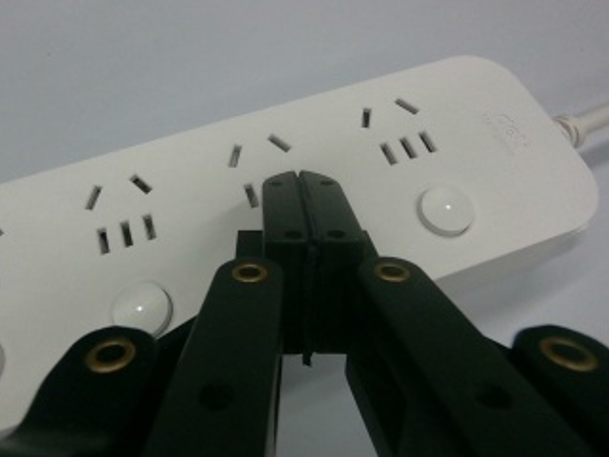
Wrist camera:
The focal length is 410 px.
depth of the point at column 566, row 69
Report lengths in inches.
7.4in.
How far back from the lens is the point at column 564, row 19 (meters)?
It's about 0.200m away.
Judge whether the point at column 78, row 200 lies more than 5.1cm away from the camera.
yes
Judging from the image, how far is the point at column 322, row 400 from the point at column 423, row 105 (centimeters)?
About 9.5cm apart.
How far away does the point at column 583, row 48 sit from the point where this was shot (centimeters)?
Roughly 19.3cm from the viewpoint.
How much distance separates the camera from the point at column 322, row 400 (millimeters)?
The depth is 123mm.
